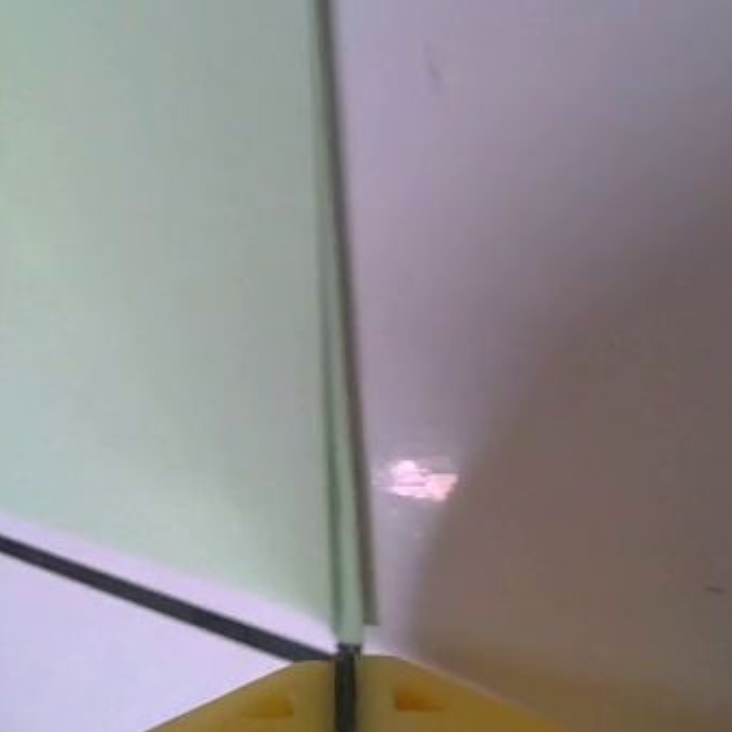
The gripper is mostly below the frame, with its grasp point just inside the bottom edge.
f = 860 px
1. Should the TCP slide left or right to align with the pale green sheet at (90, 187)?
Left
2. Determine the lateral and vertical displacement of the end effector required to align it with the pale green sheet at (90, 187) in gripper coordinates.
Left: 3.1 centimetres, then up: 4.8 centimetres
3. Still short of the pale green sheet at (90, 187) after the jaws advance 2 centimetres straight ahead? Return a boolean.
True
